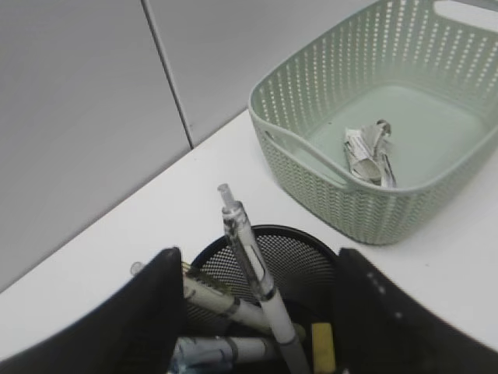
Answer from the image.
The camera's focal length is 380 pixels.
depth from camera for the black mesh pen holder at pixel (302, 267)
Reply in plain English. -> The black mesh pen holder at pixel (302, 267) sits 200 mm from the camera.
